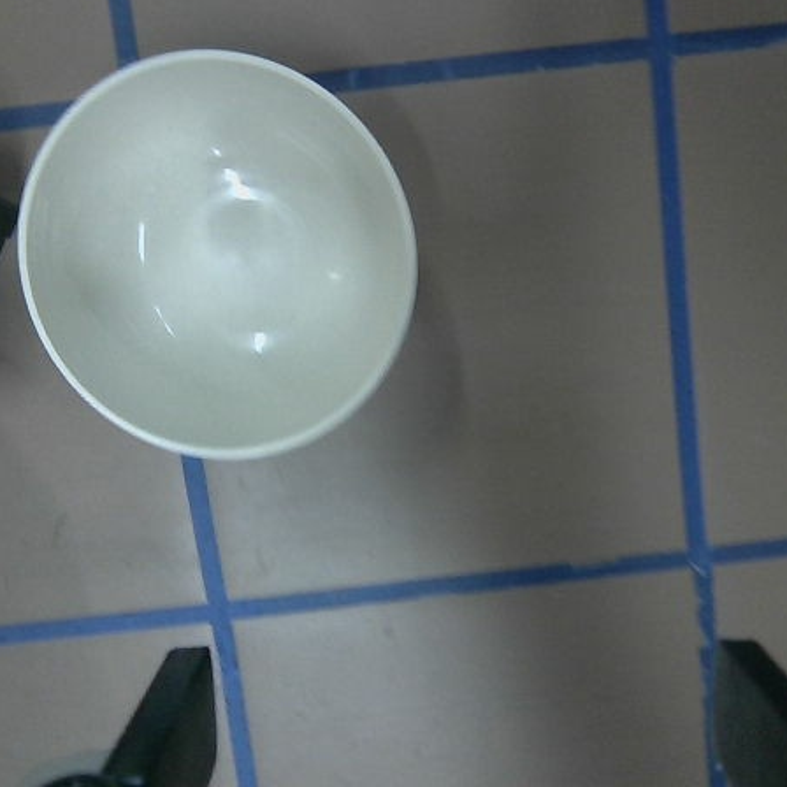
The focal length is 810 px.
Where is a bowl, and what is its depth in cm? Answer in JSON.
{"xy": [220, 255], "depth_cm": 37.8}
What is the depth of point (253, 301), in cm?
38.2
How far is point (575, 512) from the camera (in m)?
0.402
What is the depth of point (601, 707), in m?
0.417
